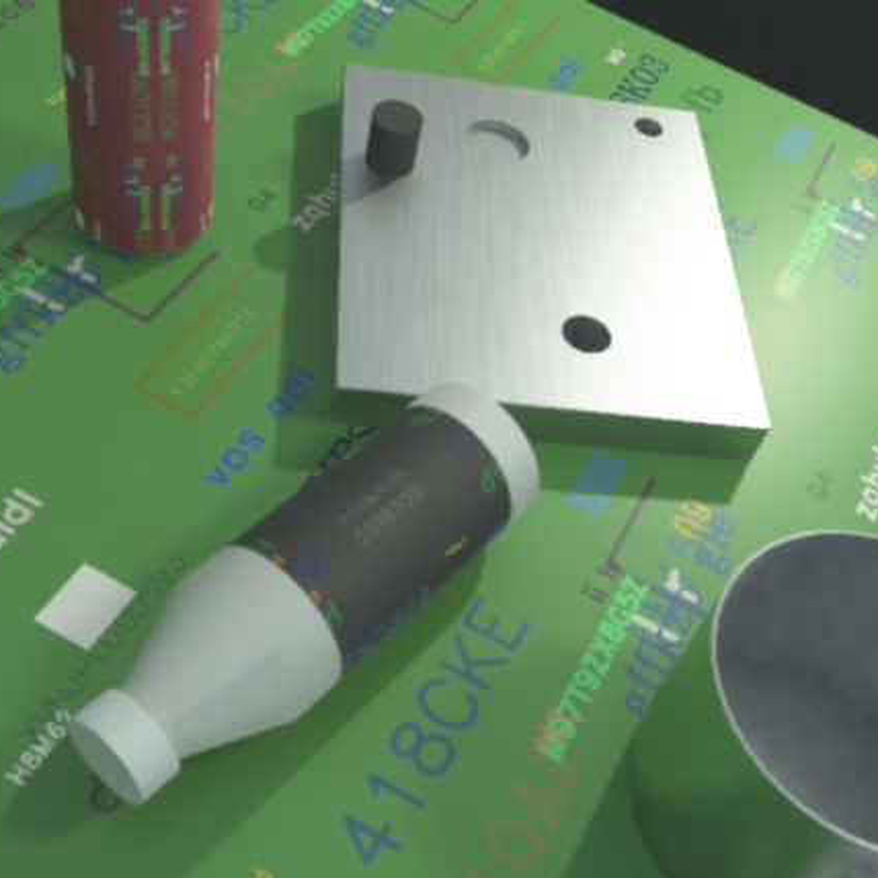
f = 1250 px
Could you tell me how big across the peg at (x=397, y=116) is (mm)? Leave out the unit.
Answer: 21
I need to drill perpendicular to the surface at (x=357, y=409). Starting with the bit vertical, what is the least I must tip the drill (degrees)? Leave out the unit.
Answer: 90
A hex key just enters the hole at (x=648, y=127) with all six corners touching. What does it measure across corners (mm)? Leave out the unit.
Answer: 14
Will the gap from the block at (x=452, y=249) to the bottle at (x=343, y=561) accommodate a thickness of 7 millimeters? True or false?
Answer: true
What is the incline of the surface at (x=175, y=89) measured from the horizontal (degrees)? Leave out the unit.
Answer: 90
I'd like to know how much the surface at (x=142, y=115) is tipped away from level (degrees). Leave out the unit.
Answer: 90
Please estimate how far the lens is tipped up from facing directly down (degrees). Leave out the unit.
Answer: 40
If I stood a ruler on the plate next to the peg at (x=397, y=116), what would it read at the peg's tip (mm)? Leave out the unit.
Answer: 23
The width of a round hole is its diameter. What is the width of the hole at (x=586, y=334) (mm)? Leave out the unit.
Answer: 20
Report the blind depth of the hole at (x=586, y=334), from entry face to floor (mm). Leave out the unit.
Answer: 17
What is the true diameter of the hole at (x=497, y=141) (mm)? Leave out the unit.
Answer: 29
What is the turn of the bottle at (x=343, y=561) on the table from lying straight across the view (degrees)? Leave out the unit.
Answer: 49
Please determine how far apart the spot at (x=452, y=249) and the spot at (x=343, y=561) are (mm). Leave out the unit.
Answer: 179
